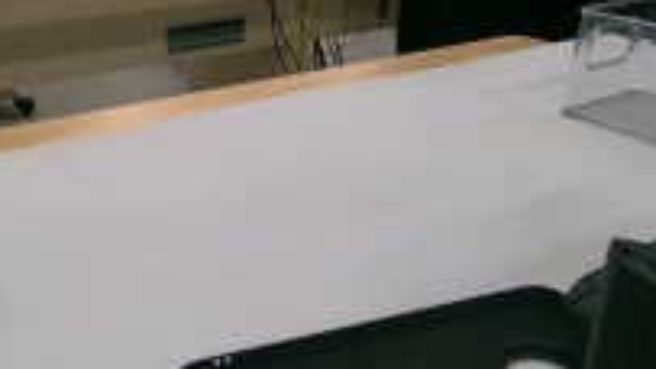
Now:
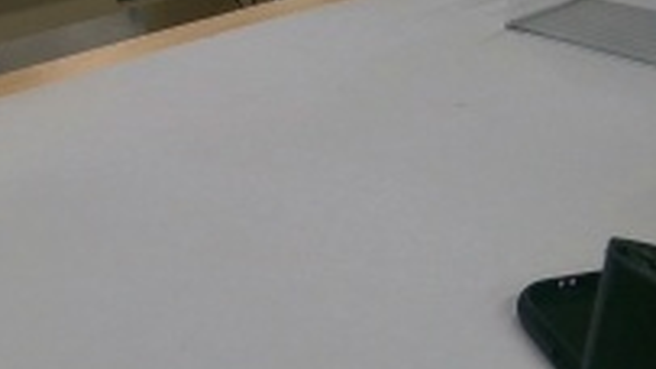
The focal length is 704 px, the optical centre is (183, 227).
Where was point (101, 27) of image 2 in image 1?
[147, 76]
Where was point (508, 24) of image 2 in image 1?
[564, 110]
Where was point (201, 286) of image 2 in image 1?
[268, 333]
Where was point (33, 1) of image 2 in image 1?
[87, 46]
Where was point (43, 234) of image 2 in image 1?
[116, 270]
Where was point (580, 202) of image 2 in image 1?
hidden
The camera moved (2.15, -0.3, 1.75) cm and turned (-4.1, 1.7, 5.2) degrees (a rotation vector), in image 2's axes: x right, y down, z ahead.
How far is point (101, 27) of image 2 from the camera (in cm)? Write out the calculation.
Match in image 1: (147, 76)
Lens distortion: small
Corrected for the turn = (147, 76) rotated by (4.1, -1.7, -5.2) degrees = (109, 27)
Disparity in x = 109 - 101 = 8 px, too small to triangulate
Depth ~ 159.7 cm
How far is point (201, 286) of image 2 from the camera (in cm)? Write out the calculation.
Match in image 1: (268, 333)
Lens distortion: small
Corrected for the turn = (268, 333) rotated by (4.1, -1.7, -5.2) degrees = (253, 275)
Disparity in x = 253 - 201 = 52 px
Pixels from centre = 253 - 183 = 70 px
Depth = (focal length * move right - pixels from centre * move ahead) / disparity = (704 * 2.15 - 70 * 1.75) / 52 = (1513.6 - 122.5) / 52 = 1391.1 / 52 = 26.8 cm
